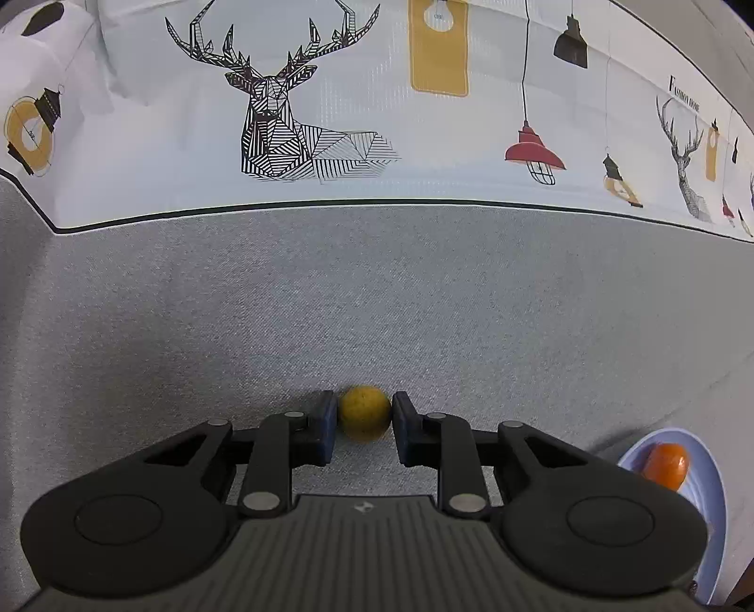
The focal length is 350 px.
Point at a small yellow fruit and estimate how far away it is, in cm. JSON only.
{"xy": [365, 413], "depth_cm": 14.6}
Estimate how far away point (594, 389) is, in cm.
19.9
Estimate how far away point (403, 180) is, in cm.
26.0
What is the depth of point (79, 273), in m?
0.173
